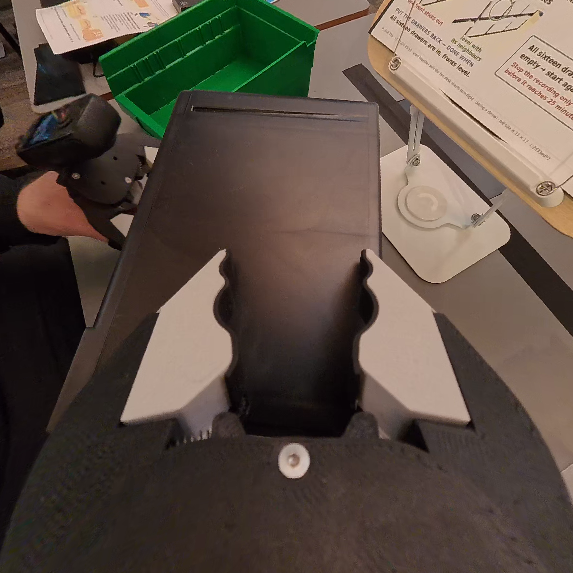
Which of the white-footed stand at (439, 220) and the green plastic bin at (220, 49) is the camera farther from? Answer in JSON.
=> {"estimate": "green plastic bin"}
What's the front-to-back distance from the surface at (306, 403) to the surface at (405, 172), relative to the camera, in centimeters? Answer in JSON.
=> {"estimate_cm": 29.6}
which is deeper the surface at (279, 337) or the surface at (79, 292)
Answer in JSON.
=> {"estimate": "surface at (79, 292)"}
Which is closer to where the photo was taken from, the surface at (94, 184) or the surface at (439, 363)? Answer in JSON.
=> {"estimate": "surface at (439, 363)"}
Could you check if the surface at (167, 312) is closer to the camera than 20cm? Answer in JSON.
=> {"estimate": true}
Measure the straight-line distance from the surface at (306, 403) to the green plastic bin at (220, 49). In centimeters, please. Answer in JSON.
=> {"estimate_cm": 66.0}
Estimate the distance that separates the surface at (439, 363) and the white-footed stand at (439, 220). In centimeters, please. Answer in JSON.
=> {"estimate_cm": 39.0}
